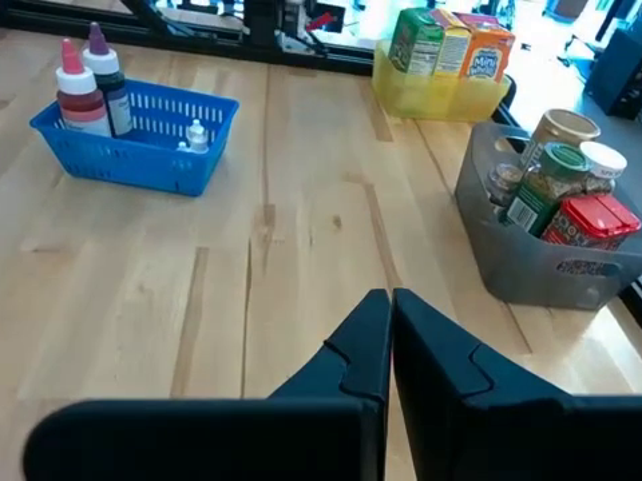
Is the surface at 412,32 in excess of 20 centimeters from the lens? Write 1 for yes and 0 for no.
1
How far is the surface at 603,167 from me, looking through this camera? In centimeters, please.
About 37 centimeters
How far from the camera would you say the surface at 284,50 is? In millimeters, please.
About 680 millimeters
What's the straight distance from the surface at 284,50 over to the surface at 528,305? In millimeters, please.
About 525 millimeters
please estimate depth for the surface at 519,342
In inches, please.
About 14 inches
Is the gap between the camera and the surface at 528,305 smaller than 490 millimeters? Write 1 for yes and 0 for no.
1
